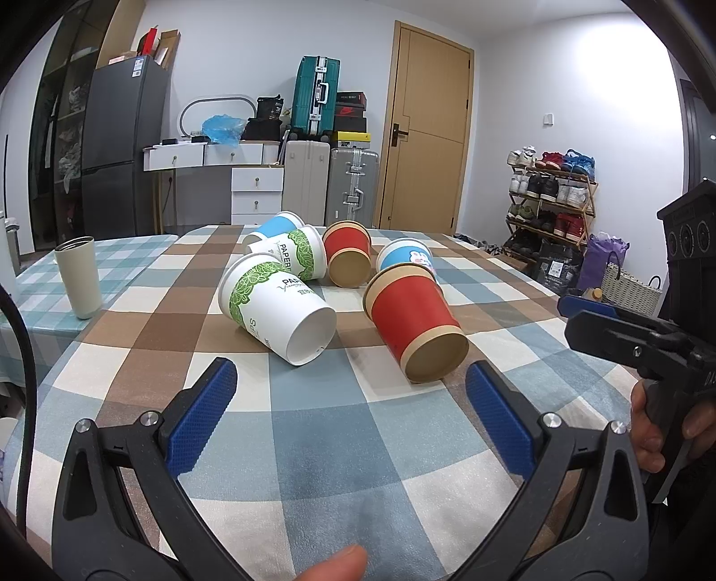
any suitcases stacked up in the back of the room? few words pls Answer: yes, teal one on top
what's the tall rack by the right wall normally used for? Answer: storing shoes
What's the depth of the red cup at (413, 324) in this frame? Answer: 0.21 meters
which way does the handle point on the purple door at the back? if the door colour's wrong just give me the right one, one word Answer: tan
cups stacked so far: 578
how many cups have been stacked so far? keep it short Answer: 578 cups
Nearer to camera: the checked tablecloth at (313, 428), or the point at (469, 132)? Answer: the checked tablecloth at (313, 428)
